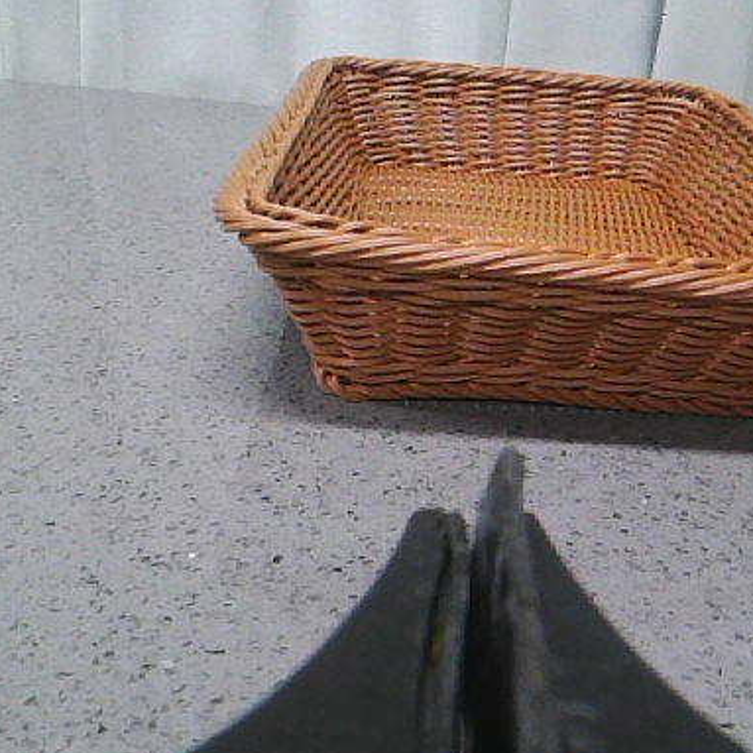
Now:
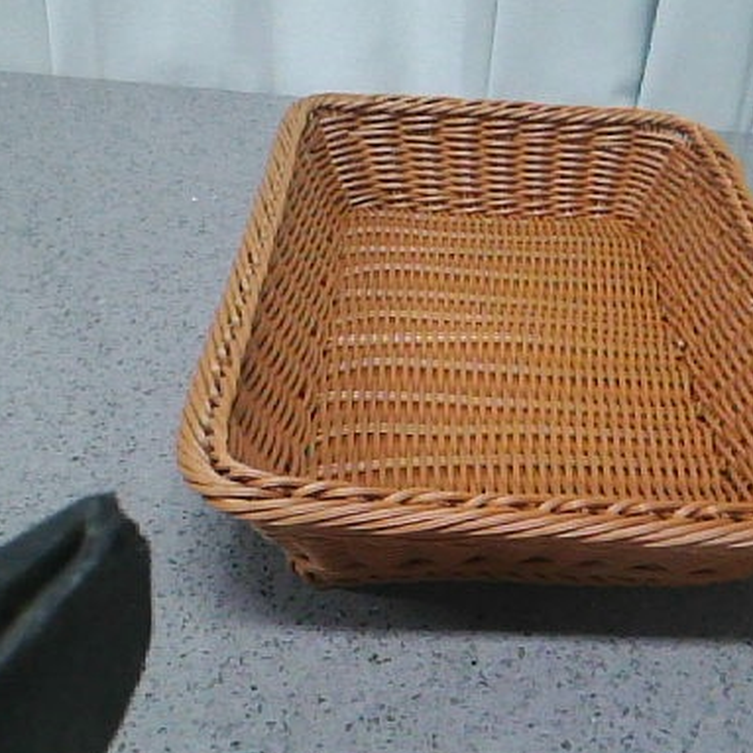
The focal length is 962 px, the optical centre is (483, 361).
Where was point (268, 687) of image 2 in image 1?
[299, 462]
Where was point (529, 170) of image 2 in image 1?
[545, 134]
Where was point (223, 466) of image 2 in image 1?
[261, 209]
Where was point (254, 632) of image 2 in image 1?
[283, 425]
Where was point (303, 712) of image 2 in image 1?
[337, 480]
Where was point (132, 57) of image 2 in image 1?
[159, 70]
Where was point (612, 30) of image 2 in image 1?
[618, 49]
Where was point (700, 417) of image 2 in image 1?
hidden
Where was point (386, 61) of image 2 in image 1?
hidden
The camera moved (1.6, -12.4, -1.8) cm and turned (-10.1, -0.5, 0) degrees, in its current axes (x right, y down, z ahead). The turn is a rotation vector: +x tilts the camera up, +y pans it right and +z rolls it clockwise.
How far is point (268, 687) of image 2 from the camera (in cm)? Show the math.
In image 1: (299, 462)
Lens distortion: small
Corrected for the turn = (299, 462) rotated by (10.1, 0.5, 0) degrees = (308, 292)
Parallax in y = 292 − 687 = -395 px
Pixels from centre = 292 − 361 = -69 px
Depth = (focal length × move down − pixels from centre × move ahead) / parallax = (962 × (-12.4) − (-69) × (-1.8)) / (-395) = (-11928.8 − 124.2) / (-395) = -12053 / (-395) = 30.5 cm
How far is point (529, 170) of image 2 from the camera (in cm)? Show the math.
In image 1: (545, 134)
Lens distortion: small
Corrected for the turn = (545, 134) rotated by (10.1, 0.5, 0) degrees = (557, -55)
Parallax in y = -55 − 170 = -225 px
Pixels from centre = -55 − 361 = -416 px
Depth = (focal length × move down − pixels from centre × move ahead) / parallax = (962 × (-12.4) − (-416) × (-1.8)) / (-225) = (-11928.8 − 748.8) / (-225) = -12677.6 / (-225) = 56.3 cm
